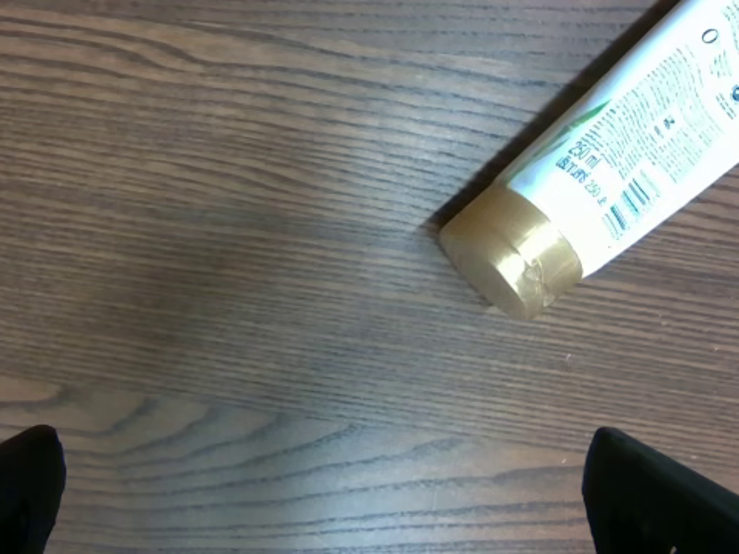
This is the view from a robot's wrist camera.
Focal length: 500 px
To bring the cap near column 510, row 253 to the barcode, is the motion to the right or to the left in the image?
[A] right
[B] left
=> A
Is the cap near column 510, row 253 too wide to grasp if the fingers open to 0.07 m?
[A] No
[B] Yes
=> A
